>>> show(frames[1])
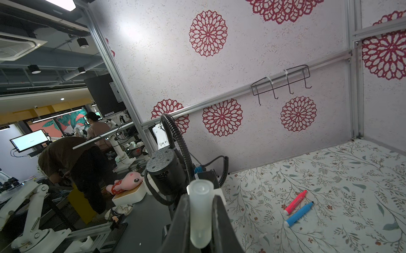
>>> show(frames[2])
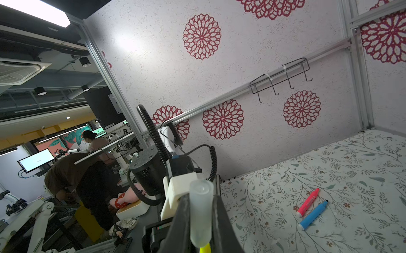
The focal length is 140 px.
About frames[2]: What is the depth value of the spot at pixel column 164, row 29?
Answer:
634 millimeters.
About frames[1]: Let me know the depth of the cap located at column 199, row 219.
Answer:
71 millimeters.
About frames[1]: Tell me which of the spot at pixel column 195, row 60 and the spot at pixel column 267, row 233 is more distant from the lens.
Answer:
The spot at pixel column 195, row 60.
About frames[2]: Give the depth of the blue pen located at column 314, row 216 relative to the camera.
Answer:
401 millimeters.
